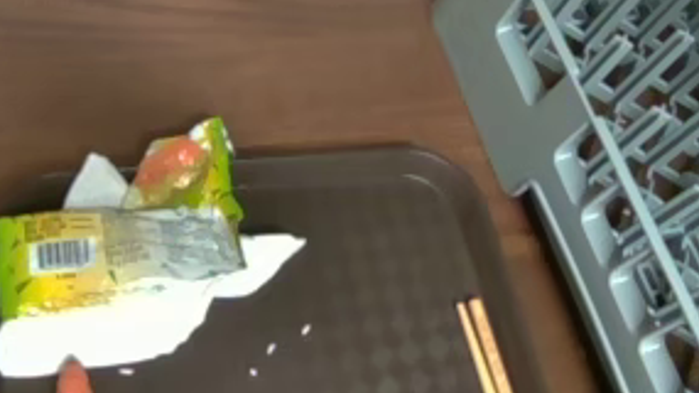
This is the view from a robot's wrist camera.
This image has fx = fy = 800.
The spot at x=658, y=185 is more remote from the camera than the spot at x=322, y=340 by 11.6cm.
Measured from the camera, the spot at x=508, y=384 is 47.0cm away.
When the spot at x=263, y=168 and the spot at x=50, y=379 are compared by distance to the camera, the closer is the spot at x=50, y=379.
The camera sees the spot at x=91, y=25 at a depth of 49.8cm.
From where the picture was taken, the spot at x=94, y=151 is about 46.1cm away.
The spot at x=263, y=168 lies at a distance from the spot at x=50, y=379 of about 16.6cm.
